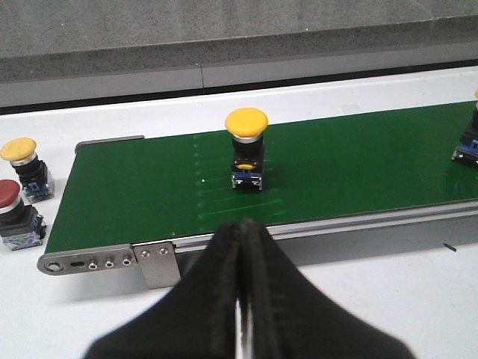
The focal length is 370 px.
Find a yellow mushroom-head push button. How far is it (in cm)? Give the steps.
Pixel: (246, 123)
Endpoints: (243, 184), (247, 107)
Size in the image = √((247 - 243)² + (184 - 107)²) = 77 px
Real size ≈ 7.3 cm
Distance = focal length × real size / size in the image = 370 × 7.3 / 77 = 35.1 cm
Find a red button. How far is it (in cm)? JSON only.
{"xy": [9, 187], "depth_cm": 36.8}
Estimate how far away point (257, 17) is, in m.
0.62
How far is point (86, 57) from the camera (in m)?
0.55
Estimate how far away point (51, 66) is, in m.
0.56
